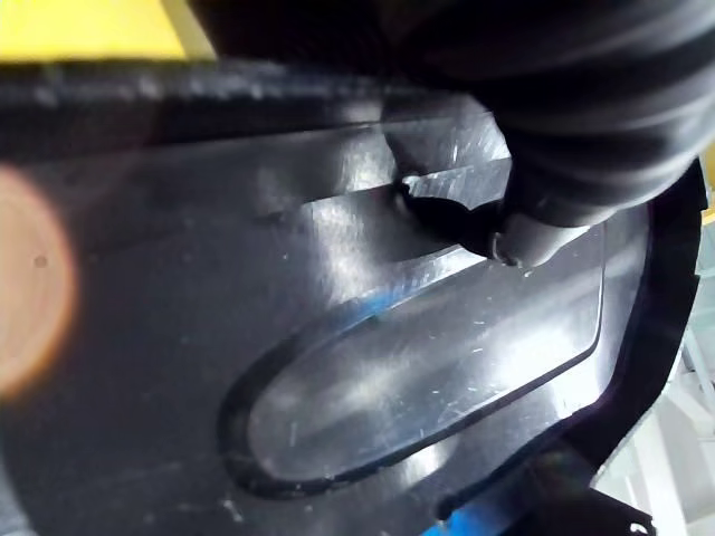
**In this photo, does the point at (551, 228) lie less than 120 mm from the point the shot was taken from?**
Yep

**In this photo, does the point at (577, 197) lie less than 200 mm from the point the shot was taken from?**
Yep

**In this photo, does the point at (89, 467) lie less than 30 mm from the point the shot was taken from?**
Nope

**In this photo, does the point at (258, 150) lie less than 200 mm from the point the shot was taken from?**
Yep

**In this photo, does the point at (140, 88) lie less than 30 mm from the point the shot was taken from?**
Nope

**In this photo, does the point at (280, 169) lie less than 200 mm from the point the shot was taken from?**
Yep

